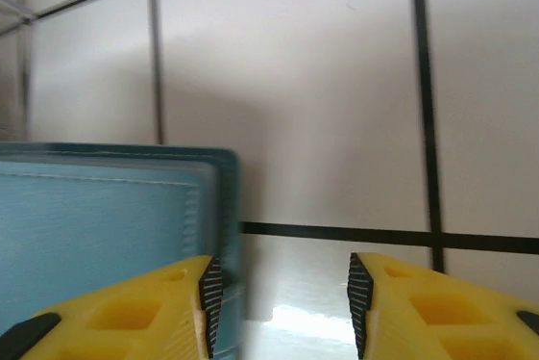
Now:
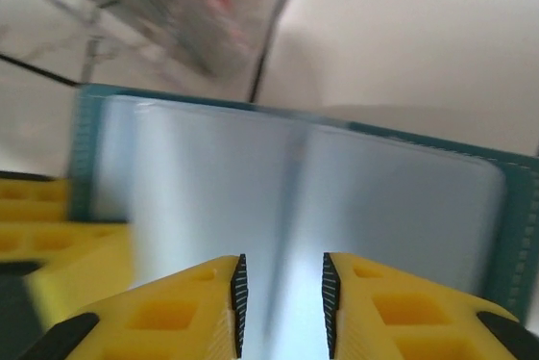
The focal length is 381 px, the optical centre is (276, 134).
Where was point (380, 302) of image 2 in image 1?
on the gripper
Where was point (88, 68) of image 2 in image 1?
out of view
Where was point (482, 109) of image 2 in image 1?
[127, 127]
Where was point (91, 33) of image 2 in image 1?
out of view
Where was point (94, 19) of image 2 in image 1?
out of view
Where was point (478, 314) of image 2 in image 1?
on the gripper
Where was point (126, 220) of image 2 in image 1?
out of view
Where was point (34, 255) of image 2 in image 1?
out of view
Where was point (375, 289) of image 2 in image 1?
on the gripper
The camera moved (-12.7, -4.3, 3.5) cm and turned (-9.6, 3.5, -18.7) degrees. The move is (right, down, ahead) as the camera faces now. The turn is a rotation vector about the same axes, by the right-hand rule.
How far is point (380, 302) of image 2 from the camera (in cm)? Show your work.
In image 1: it moves with the camera, so can't triangulate
Estimated depth ~ 6.8 cm
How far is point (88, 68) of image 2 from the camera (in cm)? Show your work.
In image 1: out of view, so can't triangulate
Estimated depth ~ 19.6 cm
